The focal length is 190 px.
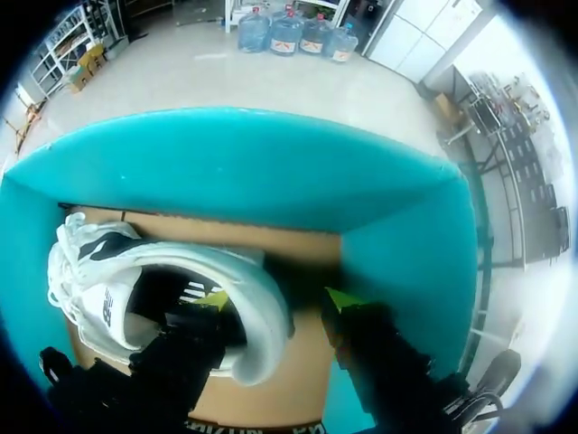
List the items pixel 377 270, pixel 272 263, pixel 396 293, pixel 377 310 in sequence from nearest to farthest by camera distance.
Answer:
pixel 377 310
pixel 396 293
pixel 377 270
pixel 272 263

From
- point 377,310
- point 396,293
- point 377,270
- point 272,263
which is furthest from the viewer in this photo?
point 272,263

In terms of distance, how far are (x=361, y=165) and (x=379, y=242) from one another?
8.6 cm

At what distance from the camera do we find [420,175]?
0.068m

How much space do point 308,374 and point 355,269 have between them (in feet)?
0.435

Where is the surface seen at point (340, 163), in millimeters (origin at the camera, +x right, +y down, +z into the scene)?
(22, -21, 68)

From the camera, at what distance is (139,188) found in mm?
94

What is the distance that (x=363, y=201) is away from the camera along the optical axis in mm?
102

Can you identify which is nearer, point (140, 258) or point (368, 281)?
point (140, 258)

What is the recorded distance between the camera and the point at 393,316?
10.2 cm

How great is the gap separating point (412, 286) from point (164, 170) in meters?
0.149

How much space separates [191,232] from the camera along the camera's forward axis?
0.569 feet

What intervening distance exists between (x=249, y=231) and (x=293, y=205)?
3.08 inches

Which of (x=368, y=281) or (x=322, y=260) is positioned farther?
(x=322, y=260)

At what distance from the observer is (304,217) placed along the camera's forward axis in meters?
0.139

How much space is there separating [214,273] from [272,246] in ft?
0.321

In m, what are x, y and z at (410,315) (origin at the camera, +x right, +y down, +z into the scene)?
(0.078, 0.059, 0.087)

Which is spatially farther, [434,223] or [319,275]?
[319,275]

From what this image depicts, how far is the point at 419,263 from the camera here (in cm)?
8.8

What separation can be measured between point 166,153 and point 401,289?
0.148m

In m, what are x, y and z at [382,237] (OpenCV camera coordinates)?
(0.074, 0.013, 0.128)

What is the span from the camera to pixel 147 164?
68 millimetres

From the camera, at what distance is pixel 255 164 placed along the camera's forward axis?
72 millimetres
